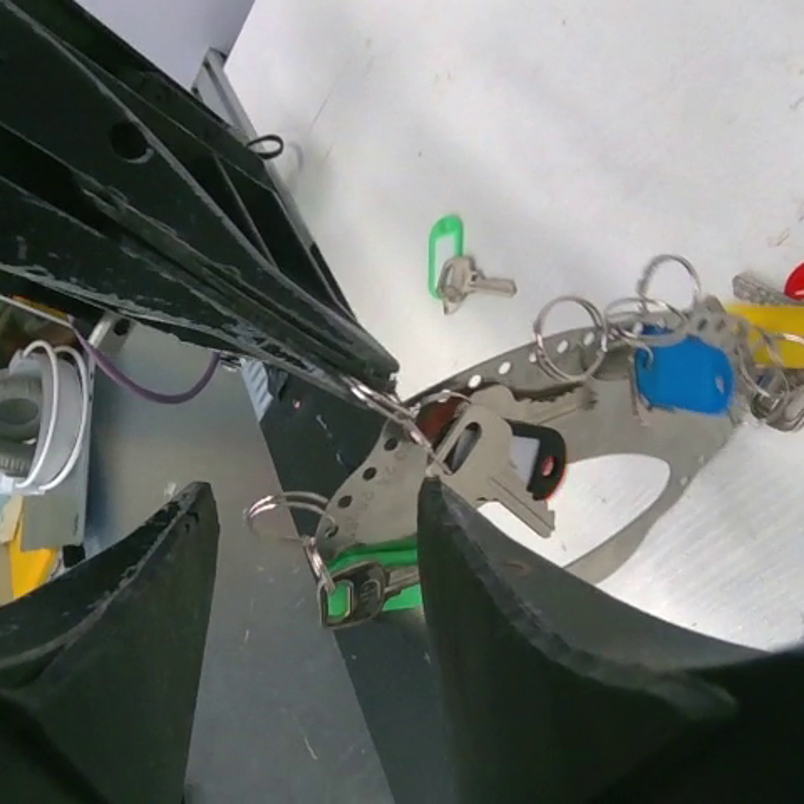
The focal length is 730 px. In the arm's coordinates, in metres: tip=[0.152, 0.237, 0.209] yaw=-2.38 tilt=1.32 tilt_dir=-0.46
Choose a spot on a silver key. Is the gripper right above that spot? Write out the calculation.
Silver key: at (461, 277)
Spot straight below the gripper: (754, 539)
Offset right in the image ≈ -0.129 m
Offset up in the image ≈ 0.150 m
Image right, in the arm's axes = (cos(yaw), sin(yaw)) = (cos(-2.38), sin(-2.38)) = (-0.724, -0.690)
Image up, in the arm's axes = (-sin(yaw), cos(yaw)) = (0.690, -0.724)
Move = offset right × image right + offset up × image up = -0.129 × (-0.724, -0.690) + 0.150 × (0.690, -0.724) = (0.197, -0.020) m
New position = tip + move = (0.152, 0.237) + (0.197, -0.020) = (0.349, 0.217) m
Distance to move = √(0.197² + (-0.020)²) = 0.198 m
Lined up (within 0.02 m)? 0.198 ≥ 0.02, so no
